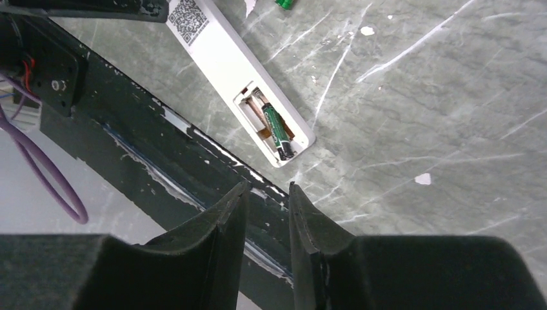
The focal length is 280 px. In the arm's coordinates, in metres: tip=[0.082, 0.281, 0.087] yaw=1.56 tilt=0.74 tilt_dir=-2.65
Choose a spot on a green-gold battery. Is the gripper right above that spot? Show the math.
Green-gold battery: at (280, 137)
Spot straight below the gripper: (311, 156)
Error right in the picture ≈ -0.014 m
Error up in the picture ≈ 0.019 m
Picture right, in the arm's axes = (cos(yaw), sin(yaw)) = (cos(1.56), sin(1.56)) = (0.011, 1.000)
Picture up, in the arm's axes = (-sin(yaw), cos(yaw)) = (-1.000, 0.011)
Move = error right × picture right + error up × picture up = -0.014 × (0.011, 1.000) + 0.019 × (-1.000, 0.011) = (-0.019, -0.014) m
Goal = tip + move = (0.082, 0.281) + (-0.019, -0.014) = (0.063, 0.267) m
Length of the move = √((-0.019)² + (-0.014)²) = 0.024 m
Lined up (within 0.02 m)? 0.024 ≥ 0.02, so no
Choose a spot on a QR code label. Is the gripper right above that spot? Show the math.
QR code label: at (188, 19)
Spot straight below the gripper: (311, 156)
Error right in the picture ≈ -0.089 m
Error up in the picture ≈ 0.100 m
Picture right, in the arm's axes = (cos(yaw), sin(yaw)) = (cos(1.56), sin(1.56)) = (0.011, 1.000)
Picture up, in the arm's axes = (-sin(yaw), cos(yaw)) = (-1.000, 0.011)
Move = error right × picture right + error up × picture up = -0.089 × (0.011, 1.000) + 0.100 × (-1.000, 0.011) = (-0.101, -0.088) m
Goal = tip + move = (0.082, 0.281) + (-0.101, -0.088) = (-0.019, 0.193) m
Length of the move = √((-0.101)² + (-0.088)²) = 0.134 m
Lined up (within 0.02 m)? 0.134 ≥ 0.02, so no
